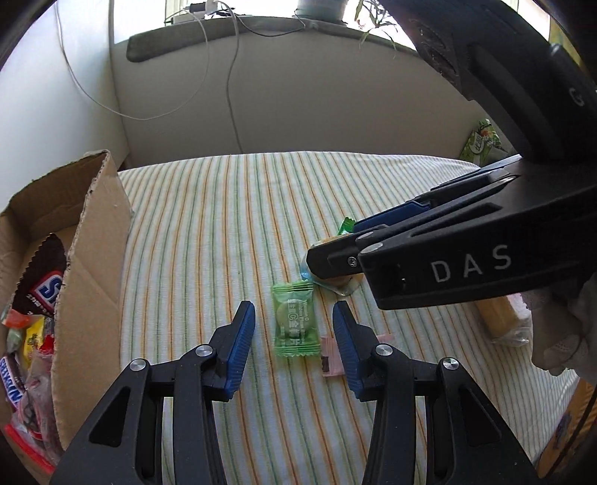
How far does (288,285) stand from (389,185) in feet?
0.518

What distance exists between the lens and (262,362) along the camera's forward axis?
10.9 cm

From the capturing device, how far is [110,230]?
112 mm

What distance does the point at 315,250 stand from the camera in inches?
4.74

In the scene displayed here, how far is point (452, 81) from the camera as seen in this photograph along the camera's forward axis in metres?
0.081

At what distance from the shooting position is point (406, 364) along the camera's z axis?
64 millimetres

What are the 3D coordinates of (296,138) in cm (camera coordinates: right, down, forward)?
(0.7, -28.3, 54.8)

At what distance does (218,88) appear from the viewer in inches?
15.79

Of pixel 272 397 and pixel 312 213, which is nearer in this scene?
pixel 272 397

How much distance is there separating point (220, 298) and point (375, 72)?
61.6 cm

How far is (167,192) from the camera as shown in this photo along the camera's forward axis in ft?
0.590

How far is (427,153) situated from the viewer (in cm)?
67.4

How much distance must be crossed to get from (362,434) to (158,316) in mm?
132

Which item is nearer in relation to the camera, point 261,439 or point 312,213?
point 261,439

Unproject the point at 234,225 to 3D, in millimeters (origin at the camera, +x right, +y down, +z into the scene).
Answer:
(-43, -16, 163)

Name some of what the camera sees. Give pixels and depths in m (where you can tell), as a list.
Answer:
- small pink sachet (332,354): 0.113 m
- cardboard box (93,238)
- striped tablecloth (224,209): 0.172 m
- light green candy packet (294,322): 0.120 m
- pale yellow wrapped snack (500,317)

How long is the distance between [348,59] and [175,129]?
449mm

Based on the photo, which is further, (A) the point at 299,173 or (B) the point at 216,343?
(A) the point at 299,173
